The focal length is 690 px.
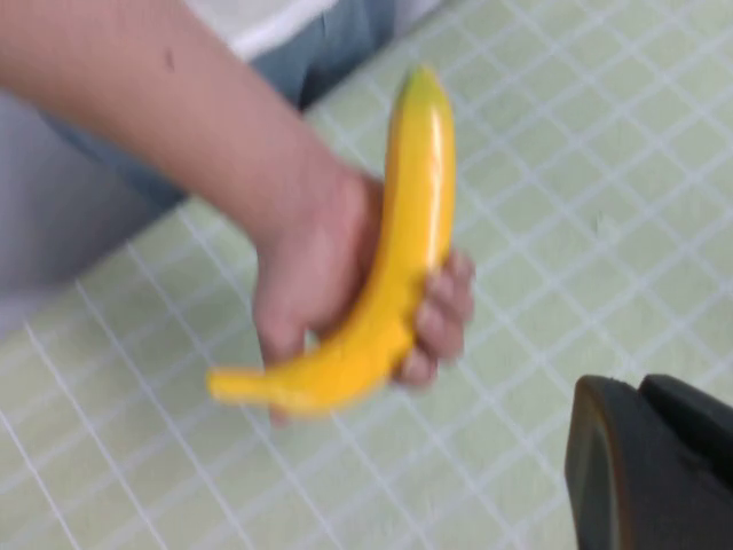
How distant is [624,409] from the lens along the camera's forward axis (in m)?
0.097

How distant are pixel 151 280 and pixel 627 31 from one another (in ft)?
1.482

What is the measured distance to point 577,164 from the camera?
56.5 centimetres

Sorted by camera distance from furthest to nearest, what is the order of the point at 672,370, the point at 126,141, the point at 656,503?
the point at 672,370
the point at 126,141
the point at 656,503

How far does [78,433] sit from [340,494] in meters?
0.202

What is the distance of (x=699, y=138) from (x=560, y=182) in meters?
0.117

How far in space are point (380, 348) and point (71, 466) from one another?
0.316 m

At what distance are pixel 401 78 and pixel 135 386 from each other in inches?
13.24

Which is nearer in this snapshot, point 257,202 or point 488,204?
point 257,202

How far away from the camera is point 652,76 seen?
0.585 m

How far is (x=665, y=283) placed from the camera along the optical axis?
0.524 meters

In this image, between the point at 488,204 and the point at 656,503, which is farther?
the point at 488,204

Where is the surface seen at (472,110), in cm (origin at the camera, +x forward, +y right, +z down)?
(59.0, 9.3, -15.3)

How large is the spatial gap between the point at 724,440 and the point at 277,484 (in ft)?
1.438

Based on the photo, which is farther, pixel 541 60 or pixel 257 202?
pixel 541 60

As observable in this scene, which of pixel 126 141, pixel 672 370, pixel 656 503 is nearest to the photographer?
pixel 656 503

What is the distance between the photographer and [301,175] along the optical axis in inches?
12.14

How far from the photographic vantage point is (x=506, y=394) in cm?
50.5

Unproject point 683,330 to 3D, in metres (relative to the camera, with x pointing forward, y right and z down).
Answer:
(0.511, 0.234, 0.029)

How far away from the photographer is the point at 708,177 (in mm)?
551

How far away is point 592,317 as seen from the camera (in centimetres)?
51.9

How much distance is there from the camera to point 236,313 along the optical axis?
543mm

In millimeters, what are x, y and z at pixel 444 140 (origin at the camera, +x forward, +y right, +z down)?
(311, 37, -67)
